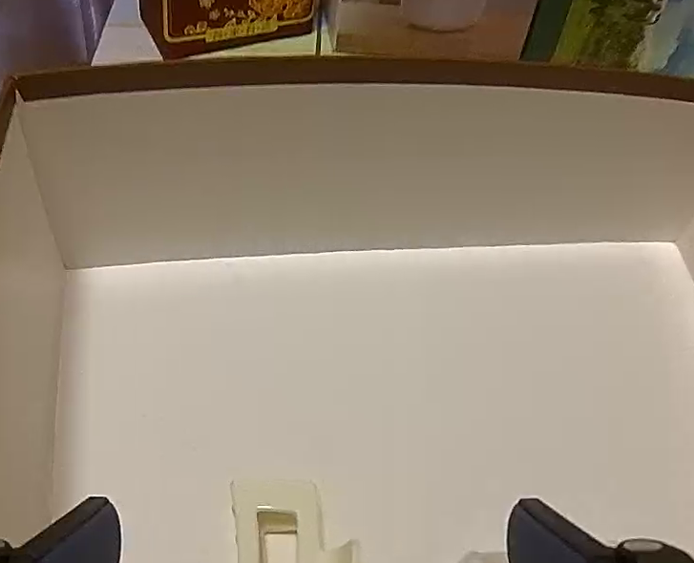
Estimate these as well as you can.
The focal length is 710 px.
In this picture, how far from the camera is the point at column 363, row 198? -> Approximately 319 mm.
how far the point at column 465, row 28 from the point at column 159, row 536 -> 369 mm
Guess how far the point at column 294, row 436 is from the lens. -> Looks like 288 mm.
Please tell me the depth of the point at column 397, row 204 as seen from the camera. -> Its depth is about 326 mm.
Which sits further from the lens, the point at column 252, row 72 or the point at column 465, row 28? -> the point at column 465, row 28
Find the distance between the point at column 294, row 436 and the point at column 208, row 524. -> I'd say 52 mm.
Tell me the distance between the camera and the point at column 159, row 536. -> The depth is 255 mm.
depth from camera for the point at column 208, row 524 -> The camera is 261 mm from the point at column 208, row 524.
